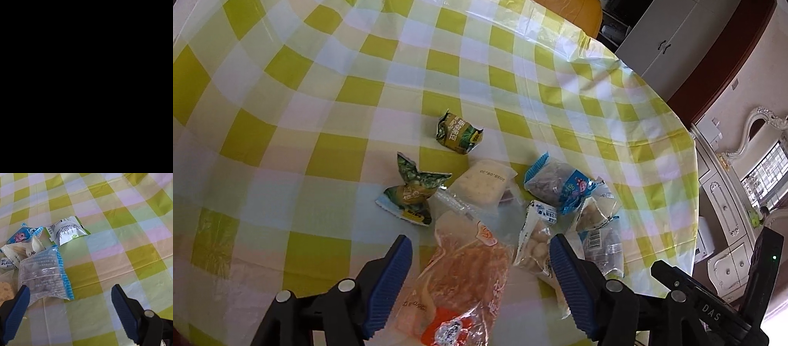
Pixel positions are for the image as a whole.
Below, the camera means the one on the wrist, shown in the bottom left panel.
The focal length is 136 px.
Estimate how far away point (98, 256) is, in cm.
21.7
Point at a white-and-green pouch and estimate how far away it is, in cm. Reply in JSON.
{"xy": [68, 232], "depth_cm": 23.0}
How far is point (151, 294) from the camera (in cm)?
16.2
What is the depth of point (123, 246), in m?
0.219
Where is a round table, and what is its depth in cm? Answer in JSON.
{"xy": [115, 217], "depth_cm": 26.2}
